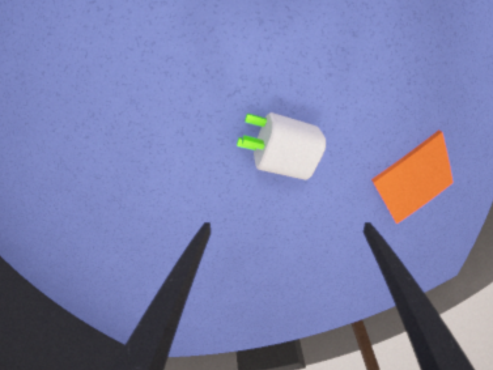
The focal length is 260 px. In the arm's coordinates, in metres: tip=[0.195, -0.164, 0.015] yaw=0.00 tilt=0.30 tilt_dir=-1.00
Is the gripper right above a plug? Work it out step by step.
Plug: at (285, 145)
Where the gripper would land: (270, 159)
Error right in the image ≈ 0.011 m
Error up in the image ≈ 0.011 m
Image right, in the arm's axes = (cos(yaw), sin(yaw)) = (cos(0.00), sin(0.00)) = (1.000, 0.000)
Image up, in the arm's axes = (-sin(yaw), cos(yaw)) = (0.000, 1.000)
Move = error right × image right + error up × image up = 0.011 × (1.000, 0.000) + 0.011 × (0.000, 1.000) = (0.011, 0.011) m
Goal = tip + move = (0.195, -0.164) + (0.011, 0.011) = (0.206, -0.153) m
Length of the move = √(0.011² + 0.011²) = 0.016 m
Lined up (within 0.02 m)? 0.016 < 0.02, so yes
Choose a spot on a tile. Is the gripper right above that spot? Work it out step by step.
Tile: at (415, 178)
Where the gripper would land: (270, 159)
Error right in the image ≈ 0.173 m
Error up in the image ≈ -0.061 m
Image right, in the arm's axes = (cos(yaw), sin(yaw)) = (cos(0.00), sin(0.00)) = (1.000, 0.000)
Image up, in the arm's axes = (-sin(yaw), cos(yaw)) = (0.000, 1.000)
Move = error right × image right + error up × image up = 0.173 × (1.000, 0.000) + (-0.061) × (0.000, 1.000) = (0.173, -0.061) m
Goal = tip + move = (0.195, -0.164) + (0.173, -0.061) = (0.368, -0.225) m
Length of the move = √(0.173² + (-0.061)²) = 0.183 m
Lined up (within 0.02 m)? 0.183 ≥ 0.02, so no
